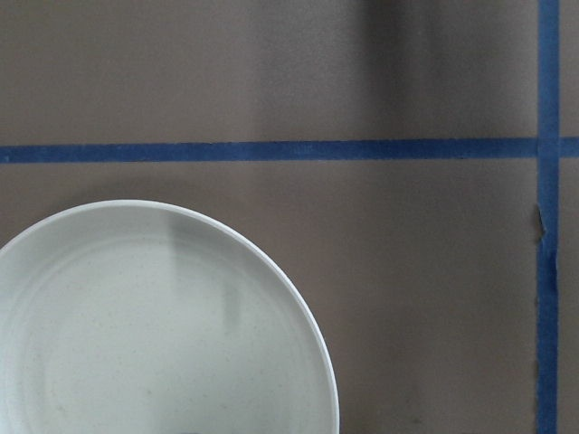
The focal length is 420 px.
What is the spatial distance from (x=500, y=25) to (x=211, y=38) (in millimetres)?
148

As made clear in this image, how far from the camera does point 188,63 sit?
22.4 centimetres

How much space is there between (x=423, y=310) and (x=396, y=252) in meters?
0.032

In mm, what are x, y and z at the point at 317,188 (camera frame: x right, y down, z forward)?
(14, -14, 218)

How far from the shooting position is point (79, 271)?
0.224 metres

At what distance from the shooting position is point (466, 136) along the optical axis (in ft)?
0.690

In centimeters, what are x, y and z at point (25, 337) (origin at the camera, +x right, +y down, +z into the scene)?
(-14.4, 6.6, 22.7)

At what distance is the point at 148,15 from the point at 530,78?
0.201 meters

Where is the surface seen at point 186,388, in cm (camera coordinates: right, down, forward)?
(-5.5, 9.2, 22.3)

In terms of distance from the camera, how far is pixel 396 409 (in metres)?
0.216

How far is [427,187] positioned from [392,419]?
0.398ft

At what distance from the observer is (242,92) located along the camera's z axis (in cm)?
22.1

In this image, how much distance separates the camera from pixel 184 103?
0.225m

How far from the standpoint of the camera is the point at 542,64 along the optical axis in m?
0.206

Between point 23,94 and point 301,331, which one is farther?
point 23,94

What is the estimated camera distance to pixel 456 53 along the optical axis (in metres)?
0.210

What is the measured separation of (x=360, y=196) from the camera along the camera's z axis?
21.6cm

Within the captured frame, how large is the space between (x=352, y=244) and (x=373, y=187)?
0.103 feet

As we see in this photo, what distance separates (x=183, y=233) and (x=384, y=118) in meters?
0.119

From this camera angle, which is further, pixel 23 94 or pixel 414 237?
pixel 23 94
